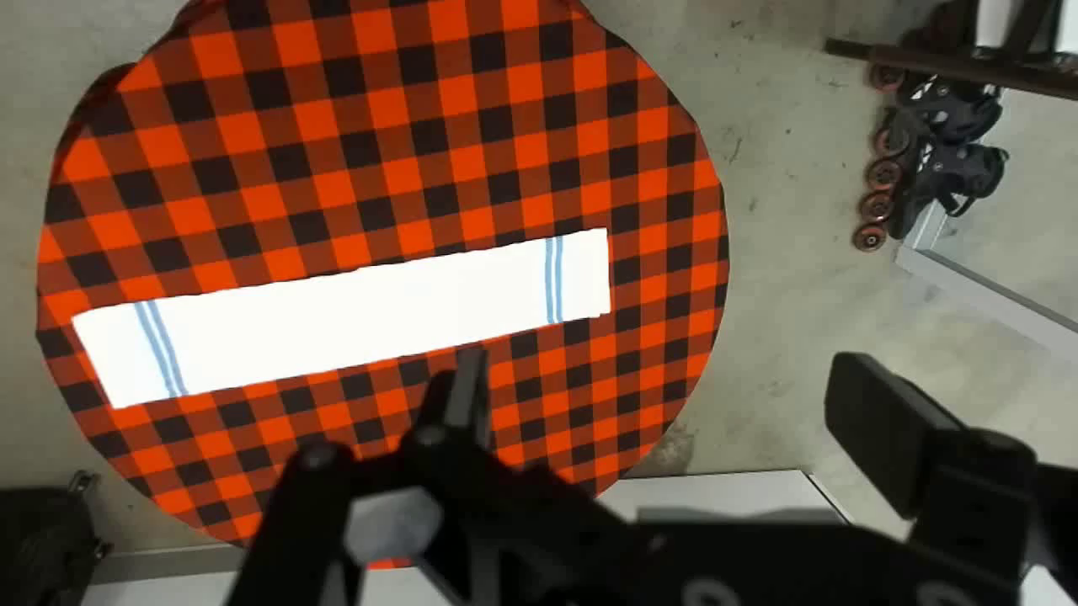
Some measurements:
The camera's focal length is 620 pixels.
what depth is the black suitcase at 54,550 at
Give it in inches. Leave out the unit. 59.2
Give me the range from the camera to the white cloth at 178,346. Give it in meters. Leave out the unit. 0.765
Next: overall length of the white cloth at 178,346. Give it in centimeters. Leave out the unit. 65.8
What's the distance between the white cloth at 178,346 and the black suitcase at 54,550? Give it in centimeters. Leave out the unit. 117.3
